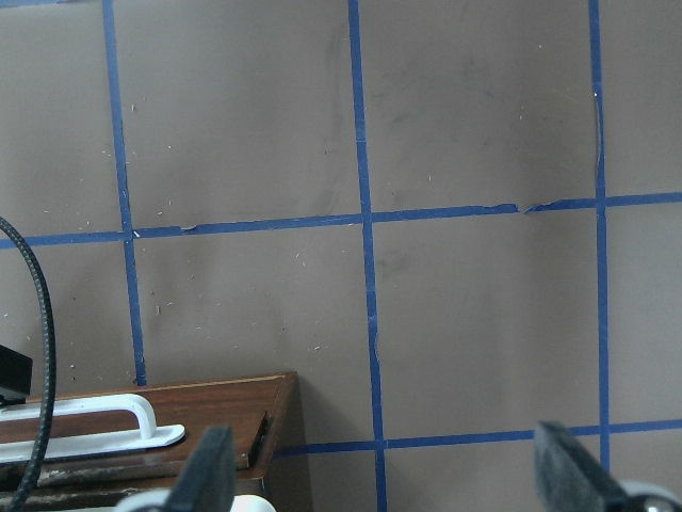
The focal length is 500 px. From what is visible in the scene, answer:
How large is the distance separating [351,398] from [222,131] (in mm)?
303

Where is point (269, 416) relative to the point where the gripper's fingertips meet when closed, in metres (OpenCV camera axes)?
(-0.072, 0.072, 0.243)

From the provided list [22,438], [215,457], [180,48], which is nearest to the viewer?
[215,457]

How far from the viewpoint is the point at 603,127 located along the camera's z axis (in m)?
0.493

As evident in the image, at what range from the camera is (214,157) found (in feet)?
1.628

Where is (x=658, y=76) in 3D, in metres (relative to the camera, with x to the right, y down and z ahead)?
(0.313, -0.180, 0.488)

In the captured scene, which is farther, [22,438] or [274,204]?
[274,204]

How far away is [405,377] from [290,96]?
309 mm

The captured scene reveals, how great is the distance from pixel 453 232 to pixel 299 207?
0.158m

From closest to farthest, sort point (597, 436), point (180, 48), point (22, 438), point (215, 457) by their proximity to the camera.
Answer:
1. point (215, 457)
2. point (22, 438)
3. point (180, 48)
4. point (597, 436)

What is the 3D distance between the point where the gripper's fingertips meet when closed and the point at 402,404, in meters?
0.375

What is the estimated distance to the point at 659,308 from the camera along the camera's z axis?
51.0 centimetres

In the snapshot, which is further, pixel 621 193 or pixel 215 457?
pixel 621 193

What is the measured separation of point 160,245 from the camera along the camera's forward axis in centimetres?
50.4

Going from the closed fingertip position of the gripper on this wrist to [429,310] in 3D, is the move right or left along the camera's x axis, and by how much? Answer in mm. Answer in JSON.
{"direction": "right", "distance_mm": 78}

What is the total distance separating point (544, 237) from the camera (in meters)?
0.503

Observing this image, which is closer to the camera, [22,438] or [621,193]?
[22,438]

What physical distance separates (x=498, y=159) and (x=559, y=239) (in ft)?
0.339

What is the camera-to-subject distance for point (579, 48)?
486 mm

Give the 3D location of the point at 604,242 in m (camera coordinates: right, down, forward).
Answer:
(0.267, -0.015, 0.504)

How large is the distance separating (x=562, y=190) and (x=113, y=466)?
0.461m

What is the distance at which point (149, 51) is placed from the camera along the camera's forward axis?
486mm

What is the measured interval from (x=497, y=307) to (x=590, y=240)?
11.7 cm

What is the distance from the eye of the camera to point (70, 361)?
51.5 centimetres

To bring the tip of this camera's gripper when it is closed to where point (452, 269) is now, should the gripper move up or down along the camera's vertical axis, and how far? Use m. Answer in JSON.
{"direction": "up", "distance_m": 0.045}

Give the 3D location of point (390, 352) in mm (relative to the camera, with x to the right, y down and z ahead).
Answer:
(50, 99, 514)

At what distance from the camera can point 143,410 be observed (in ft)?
1.253
